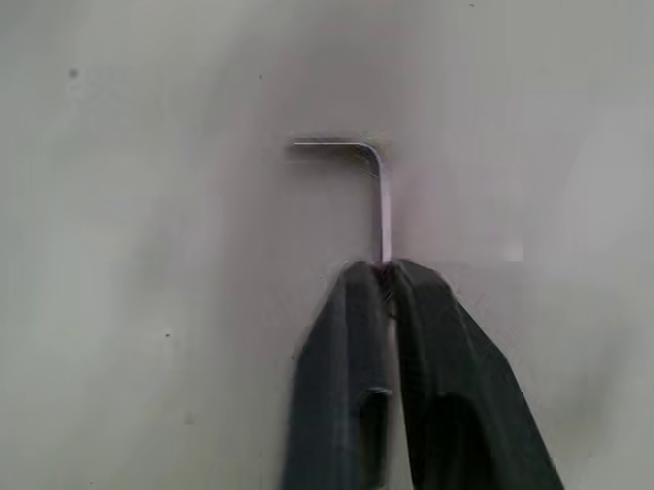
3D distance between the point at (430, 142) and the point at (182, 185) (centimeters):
6.6
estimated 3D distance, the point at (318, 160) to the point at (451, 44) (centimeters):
4.6
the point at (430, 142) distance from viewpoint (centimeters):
10.3
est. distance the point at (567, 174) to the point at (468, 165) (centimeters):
2.4
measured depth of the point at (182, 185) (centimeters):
10.9
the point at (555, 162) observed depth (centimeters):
9.9
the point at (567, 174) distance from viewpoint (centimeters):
9.9
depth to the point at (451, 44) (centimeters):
10.4
